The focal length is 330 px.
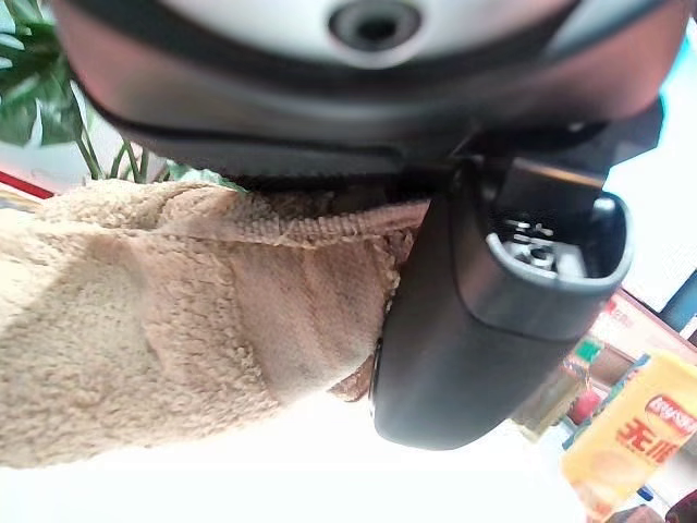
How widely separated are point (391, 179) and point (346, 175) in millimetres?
11

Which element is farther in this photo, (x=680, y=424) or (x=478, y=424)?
(x=680, y=424)

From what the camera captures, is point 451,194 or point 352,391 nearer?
point 451,194

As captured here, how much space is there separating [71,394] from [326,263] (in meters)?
0.069

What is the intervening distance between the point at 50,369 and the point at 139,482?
0.134 meters

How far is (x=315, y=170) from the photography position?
2.64 inches

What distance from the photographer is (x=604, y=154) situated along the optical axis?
58 mm

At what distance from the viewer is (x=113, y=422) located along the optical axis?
8.1 centimetres

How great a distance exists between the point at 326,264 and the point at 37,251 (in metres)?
0.072

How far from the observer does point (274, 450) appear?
23.5 cm

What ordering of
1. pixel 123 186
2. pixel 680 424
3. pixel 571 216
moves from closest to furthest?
pixel 571 216
pixel 123 186
pixel 680 424

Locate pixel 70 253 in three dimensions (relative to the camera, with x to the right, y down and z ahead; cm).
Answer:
(-7.3, -0.6, 8.1)

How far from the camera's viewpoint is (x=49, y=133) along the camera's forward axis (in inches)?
22.67

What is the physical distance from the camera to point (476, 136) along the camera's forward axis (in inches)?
2.37

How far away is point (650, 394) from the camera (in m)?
0.325

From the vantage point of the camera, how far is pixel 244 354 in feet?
0.268

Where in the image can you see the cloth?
(164,316)

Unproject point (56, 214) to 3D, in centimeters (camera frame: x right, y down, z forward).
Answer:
(-7.8, -1.5, 8.2)
